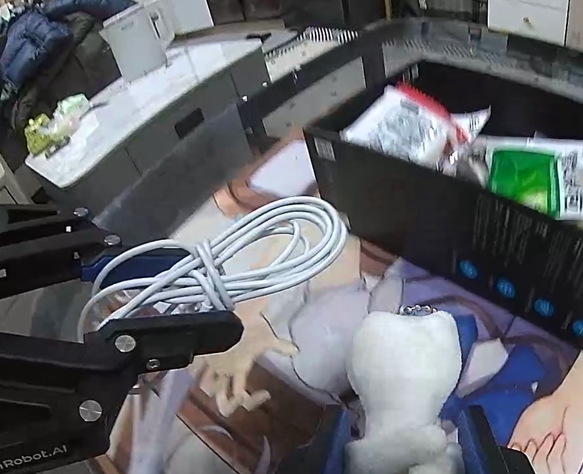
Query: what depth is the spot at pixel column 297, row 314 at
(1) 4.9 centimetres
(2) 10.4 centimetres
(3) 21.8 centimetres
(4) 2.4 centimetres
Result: 3
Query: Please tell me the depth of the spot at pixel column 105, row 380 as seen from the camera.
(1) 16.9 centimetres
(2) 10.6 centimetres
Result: 2
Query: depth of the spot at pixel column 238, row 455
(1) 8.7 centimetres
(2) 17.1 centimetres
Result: 2
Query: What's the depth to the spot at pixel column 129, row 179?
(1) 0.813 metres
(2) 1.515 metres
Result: 1
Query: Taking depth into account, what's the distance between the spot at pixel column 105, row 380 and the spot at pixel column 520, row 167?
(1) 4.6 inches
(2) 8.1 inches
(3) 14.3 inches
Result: 2
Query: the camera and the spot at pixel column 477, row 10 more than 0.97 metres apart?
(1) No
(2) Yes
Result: 2
